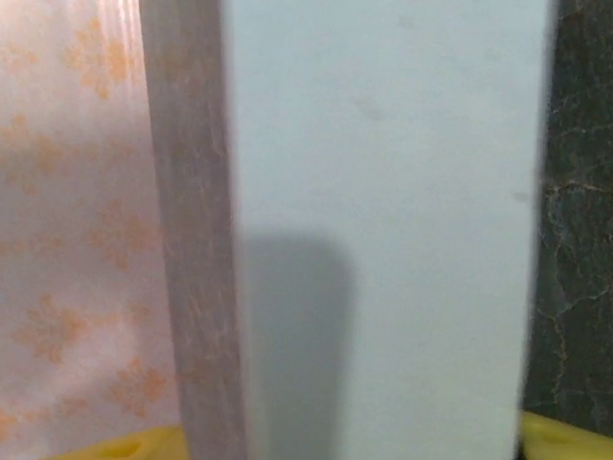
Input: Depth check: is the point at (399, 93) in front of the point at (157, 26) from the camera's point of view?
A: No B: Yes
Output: B
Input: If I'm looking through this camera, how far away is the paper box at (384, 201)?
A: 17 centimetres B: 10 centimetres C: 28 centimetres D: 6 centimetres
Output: D
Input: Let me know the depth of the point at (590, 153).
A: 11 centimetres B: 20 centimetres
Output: A
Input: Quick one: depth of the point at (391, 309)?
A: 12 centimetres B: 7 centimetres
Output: B
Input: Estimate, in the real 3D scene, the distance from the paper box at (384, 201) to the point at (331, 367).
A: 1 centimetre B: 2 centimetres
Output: B
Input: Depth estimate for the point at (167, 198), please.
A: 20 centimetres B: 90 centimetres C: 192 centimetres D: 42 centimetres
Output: D
